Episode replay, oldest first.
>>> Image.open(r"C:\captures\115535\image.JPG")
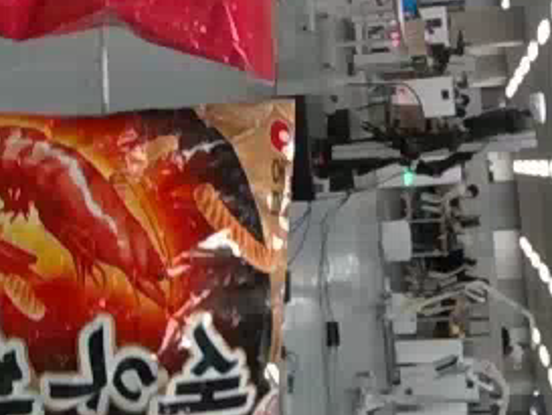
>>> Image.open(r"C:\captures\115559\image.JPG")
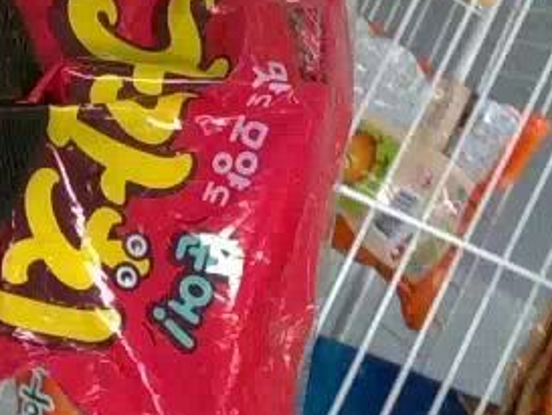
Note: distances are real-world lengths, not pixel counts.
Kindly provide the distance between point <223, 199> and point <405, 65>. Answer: From point <223, 199> to point <405, 65> it is 37.0 cm.
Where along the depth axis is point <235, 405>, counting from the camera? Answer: From the viewpoint of this photo, point <235, 405> is 18.7 cm away.
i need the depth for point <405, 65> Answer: The distance between the camera and point <405, 65> comes out to 52.3 cm.
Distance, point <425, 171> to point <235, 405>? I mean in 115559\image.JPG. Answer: In the real scene, point <425, 171> and point <235, 405> are separated by 36.5 cm, point to point.
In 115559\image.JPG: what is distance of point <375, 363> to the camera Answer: Point <375, 363> is at a depth of 45.1 cm.
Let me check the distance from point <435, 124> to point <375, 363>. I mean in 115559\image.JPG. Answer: From point <435, 124> to point <375, 363> it is 16.6 cm.
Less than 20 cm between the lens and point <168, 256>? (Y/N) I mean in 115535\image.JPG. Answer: N.
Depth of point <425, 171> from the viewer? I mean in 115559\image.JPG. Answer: Point <425, 171> is at a depth of 52.9 cm.
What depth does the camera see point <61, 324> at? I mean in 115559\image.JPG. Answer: Point <61, 324> sits 17.9 cm from the camera.
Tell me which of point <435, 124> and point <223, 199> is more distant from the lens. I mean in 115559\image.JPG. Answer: Between point <223, 199> and point <435, 124>, the one that lies farther from the camera is point <435, 124>.
